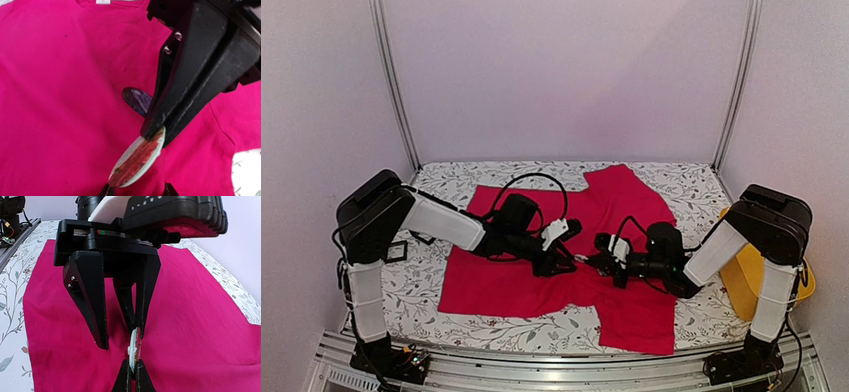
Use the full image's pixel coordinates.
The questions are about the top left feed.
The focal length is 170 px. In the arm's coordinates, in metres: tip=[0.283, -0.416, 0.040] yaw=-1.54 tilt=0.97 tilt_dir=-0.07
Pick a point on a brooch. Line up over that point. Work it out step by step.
Brooch: pixel (137, 158)
Going straight down, the gripper lands at: (134, 190)
Error right in the image ≈ -0.004 m
Error up in the image ≈ 0.015 m
Image right, in the arm's axes = (cos(yaw), sin(yaw)) = (cos(-1.54), sin(-1.54)) = (0.031, -1.000)
Image up, in the arm's axes = (-sin(yaw), cos(yaw)) = (1.000, 0.031)
Move = error right * image right + error up * image up = -0.004 * (0.031, -1.000) + 0.015 * (1.000, 0.031) = (0.015, 0.004) m
Target = tip + move = (0.283, -0.416) + (0.015, 0.004) = (0.298, -0.412) m
Length of the move = sqrt(0.015^2 + 0.004^2) = 0.016 m
Lined up already (within 0.02 m)? 0.016 < 0.02, so yes
